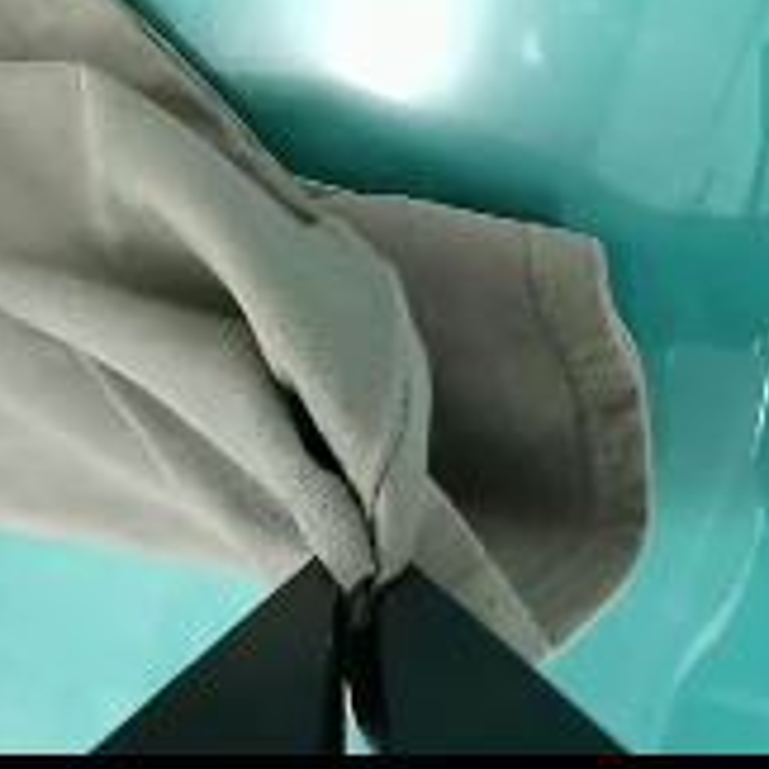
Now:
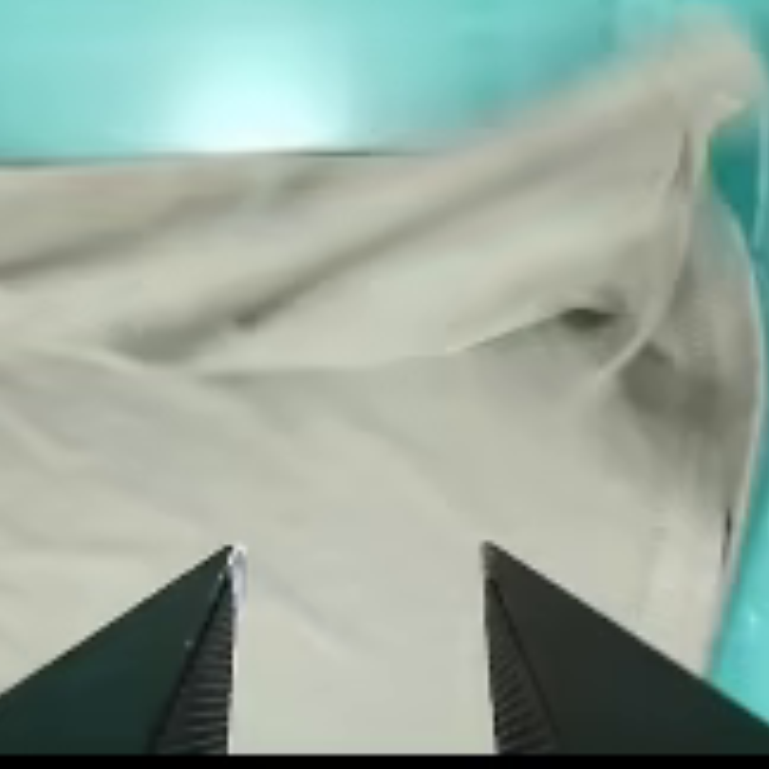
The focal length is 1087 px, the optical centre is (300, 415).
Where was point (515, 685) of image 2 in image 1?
on the gripper
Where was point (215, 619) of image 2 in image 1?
on the gripper
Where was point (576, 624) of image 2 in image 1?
on the gripper
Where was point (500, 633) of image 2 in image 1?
on the gripper
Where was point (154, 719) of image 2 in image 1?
on the gripper
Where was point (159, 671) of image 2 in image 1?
on the gripper
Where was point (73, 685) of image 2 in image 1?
on the gripper
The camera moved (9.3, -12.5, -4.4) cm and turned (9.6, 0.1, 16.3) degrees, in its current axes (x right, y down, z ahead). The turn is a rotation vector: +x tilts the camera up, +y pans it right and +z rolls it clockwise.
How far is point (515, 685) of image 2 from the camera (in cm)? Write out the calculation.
Match in image 1: it moves with the camera, so can't triangulate
Depth: about 14.2 cm
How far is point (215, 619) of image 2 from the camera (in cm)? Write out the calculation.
Match in image 1: it moves with the camera, so can't triangulate
Depth: about 14.6 cm
